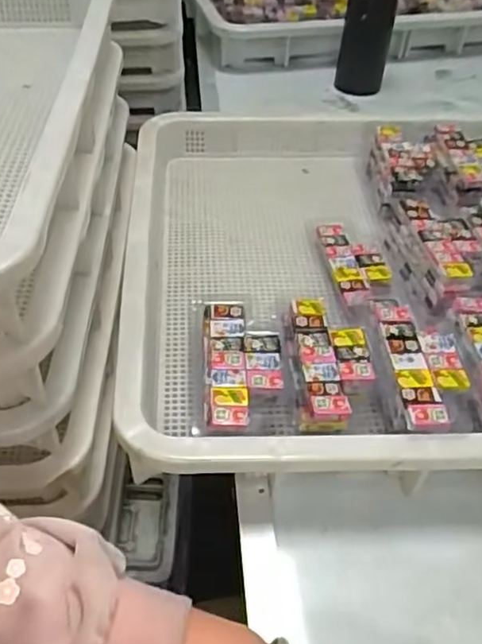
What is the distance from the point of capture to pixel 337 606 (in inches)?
15.78

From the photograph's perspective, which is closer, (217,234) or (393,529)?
(393,529)

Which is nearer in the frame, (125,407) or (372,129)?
(125,407)

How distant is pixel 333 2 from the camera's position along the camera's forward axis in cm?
106.4

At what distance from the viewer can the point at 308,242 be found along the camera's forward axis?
0.630 m

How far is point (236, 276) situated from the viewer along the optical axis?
61.0cm

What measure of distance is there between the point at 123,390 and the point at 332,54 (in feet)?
2.600

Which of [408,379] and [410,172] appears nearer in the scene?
[408,379]

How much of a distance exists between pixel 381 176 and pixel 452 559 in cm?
41.2

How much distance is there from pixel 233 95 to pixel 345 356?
0.673 meters

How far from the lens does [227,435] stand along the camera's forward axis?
415mm

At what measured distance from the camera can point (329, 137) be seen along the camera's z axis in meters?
0.759

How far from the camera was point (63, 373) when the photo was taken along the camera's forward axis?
41.3 cm

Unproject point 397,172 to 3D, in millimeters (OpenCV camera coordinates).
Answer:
(163, -156, 664)

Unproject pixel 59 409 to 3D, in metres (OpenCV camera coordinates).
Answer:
(-0.121, 0.058, 0.404)

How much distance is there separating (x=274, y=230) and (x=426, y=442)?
307mm

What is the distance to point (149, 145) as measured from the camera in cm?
65.2

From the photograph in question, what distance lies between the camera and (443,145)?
2.336 feet

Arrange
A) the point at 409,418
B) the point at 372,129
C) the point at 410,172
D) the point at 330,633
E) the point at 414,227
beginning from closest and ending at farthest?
the point at 330,633, the point at 409,418, the point at 414,227, the point at 410,172, the point at 372,129

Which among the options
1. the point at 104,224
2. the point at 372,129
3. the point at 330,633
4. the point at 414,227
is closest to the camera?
the point at 330,633

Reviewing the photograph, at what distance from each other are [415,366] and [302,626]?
0.198 m

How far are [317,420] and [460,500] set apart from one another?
13.3cm

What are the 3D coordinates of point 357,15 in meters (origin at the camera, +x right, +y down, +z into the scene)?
(0.163, -0.429, 0.893)
